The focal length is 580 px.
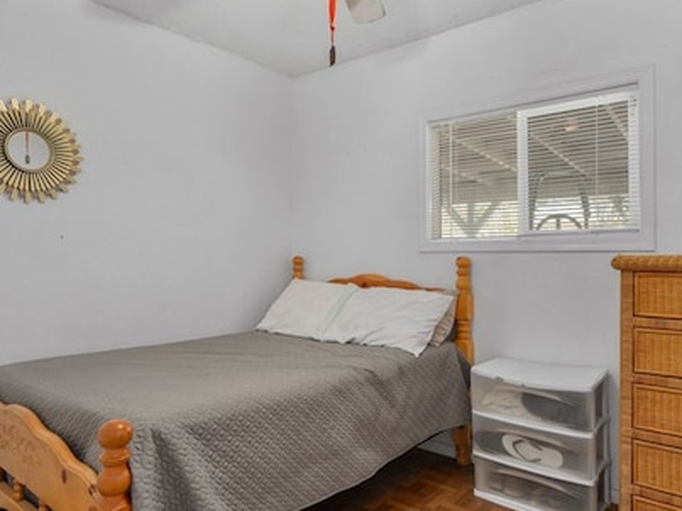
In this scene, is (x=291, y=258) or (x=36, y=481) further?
(x=291, y=258)

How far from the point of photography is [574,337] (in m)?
2.64

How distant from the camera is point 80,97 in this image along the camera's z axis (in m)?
2.74

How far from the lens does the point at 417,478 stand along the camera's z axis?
111 inches

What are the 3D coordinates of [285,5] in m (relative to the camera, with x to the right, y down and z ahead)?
(-0.27, -1.21, 2.83)

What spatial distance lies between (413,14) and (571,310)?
64.3 inches

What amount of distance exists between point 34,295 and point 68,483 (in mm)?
1211

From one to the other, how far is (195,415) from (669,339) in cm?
159

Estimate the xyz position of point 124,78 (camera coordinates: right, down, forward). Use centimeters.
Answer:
(-109, -89, 291)

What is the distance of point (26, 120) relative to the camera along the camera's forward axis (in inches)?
99.8

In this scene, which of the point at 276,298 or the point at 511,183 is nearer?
the point at 511,183

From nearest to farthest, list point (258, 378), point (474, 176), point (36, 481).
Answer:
1. point (36, 481)
2. point (258, 378)
3. point (474, 176)

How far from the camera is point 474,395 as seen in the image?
2.60 metres

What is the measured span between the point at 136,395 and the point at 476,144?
210cm

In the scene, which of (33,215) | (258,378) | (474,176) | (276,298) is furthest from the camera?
(276,298)

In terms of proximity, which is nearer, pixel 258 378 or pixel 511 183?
pixel 258 378

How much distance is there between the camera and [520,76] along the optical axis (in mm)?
2844

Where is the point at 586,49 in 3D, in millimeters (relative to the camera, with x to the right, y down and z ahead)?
(1114, -933, 2646)

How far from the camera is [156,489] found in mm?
1586

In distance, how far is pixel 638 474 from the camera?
6.72ft

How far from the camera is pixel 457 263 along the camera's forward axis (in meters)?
2.98

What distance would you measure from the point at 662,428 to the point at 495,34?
1967 millimetres

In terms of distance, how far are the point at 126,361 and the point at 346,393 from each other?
973mm
